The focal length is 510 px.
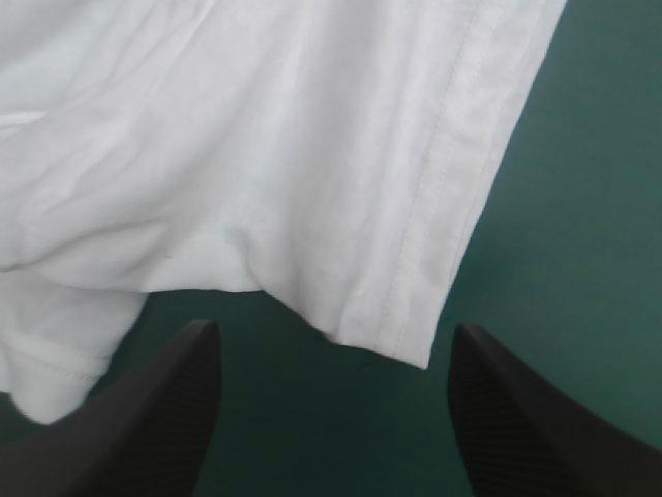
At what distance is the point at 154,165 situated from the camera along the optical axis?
0.568 feet

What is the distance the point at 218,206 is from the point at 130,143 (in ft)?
0.12

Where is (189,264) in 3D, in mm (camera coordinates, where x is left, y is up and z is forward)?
(50, -14, 184)

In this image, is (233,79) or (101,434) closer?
(101,434)

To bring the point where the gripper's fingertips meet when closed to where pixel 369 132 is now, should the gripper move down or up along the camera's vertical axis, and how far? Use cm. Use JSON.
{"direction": "up", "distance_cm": 6.3}

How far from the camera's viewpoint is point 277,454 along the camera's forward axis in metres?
0.19

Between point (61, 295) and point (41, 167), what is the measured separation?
4.5 cm

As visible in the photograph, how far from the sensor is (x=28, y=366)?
0.572 ft

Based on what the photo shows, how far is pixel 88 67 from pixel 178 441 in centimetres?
14.0

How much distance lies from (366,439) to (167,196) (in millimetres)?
113

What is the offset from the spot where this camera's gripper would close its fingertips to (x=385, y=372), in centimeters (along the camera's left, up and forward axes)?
(-1.9, -2.1, 6.2)

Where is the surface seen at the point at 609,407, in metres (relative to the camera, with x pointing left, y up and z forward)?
(-0.095, -0.062, 0.175)

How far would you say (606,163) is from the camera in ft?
0.55

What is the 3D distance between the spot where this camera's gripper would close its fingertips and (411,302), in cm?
6.3

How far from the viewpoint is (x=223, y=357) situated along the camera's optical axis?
0.632 ft

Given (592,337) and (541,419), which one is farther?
(592,337)

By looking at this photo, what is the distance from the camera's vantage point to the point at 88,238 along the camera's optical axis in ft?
0.58

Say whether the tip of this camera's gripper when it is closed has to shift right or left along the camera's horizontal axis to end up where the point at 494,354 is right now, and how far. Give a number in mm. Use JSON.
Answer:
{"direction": "right", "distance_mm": 31}

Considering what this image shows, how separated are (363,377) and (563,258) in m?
0.08

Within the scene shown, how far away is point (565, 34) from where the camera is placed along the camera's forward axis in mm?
167

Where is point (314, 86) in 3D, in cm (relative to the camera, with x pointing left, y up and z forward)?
(0.5, 4.7, 17.6)

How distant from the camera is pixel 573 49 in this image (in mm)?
167

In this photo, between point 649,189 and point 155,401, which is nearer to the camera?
point 155,401

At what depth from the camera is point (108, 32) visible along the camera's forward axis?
0.18 metres

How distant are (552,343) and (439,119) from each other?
0.09m
